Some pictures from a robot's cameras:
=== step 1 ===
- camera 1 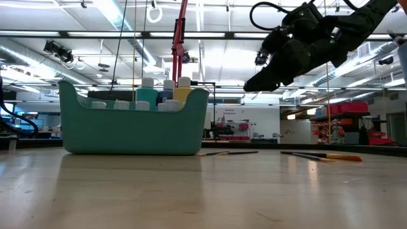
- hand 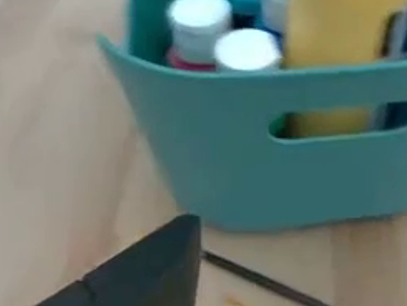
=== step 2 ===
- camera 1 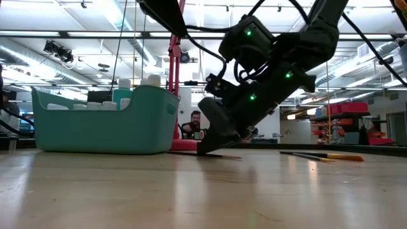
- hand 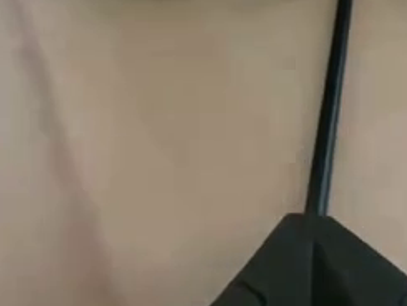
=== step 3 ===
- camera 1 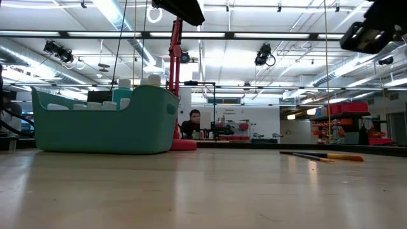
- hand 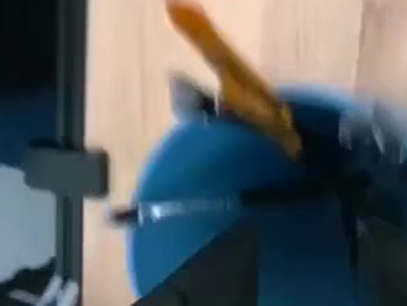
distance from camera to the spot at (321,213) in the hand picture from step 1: 0.259 metres
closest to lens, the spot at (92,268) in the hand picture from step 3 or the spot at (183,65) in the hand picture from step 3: The spot at (183,65) in the hand picture from step 3
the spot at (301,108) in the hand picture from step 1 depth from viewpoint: 0.192 metres
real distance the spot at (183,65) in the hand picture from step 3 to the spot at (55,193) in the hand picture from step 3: 0.108 metres
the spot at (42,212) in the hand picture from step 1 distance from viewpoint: 0.299 metres
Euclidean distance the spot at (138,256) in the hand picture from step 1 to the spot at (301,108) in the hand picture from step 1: 0.121 metres
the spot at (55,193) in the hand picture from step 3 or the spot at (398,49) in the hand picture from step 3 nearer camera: The spot at (398,49) in the hand picture from step 3
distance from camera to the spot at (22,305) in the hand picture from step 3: 0.502 metres
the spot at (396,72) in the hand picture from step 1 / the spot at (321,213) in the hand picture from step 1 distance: 0.098 metres
